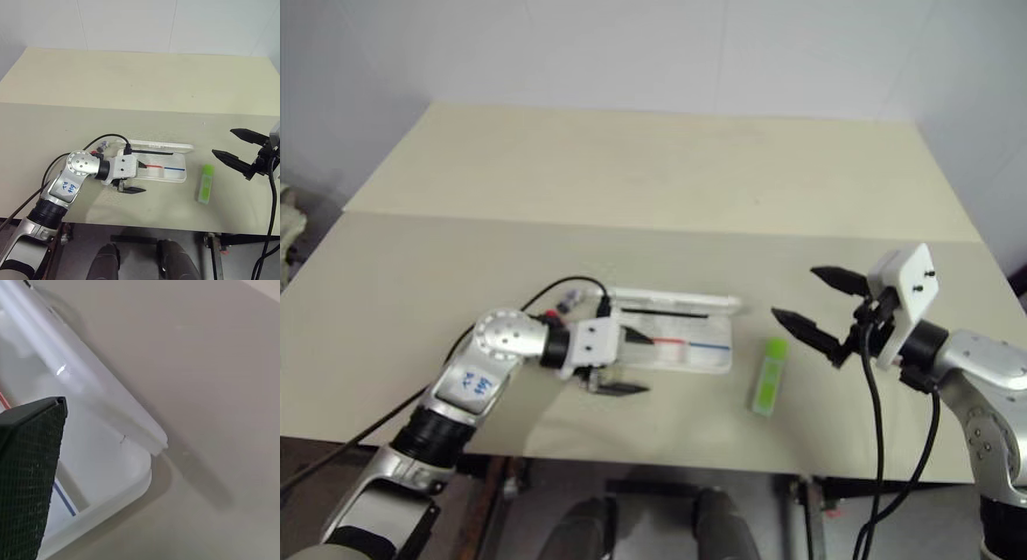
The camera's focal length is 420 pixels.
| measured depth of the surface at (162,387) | 10.2 inches |
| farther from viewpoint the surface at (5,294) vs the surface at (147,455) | the surface at (147,455) |
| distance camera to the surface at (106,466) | 8.8 inches |
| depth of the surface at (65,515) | 8.2 inches |
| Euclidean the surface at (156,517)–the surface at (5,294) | 4.9 inches |
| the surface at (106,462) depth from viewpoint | 8.9 inches |
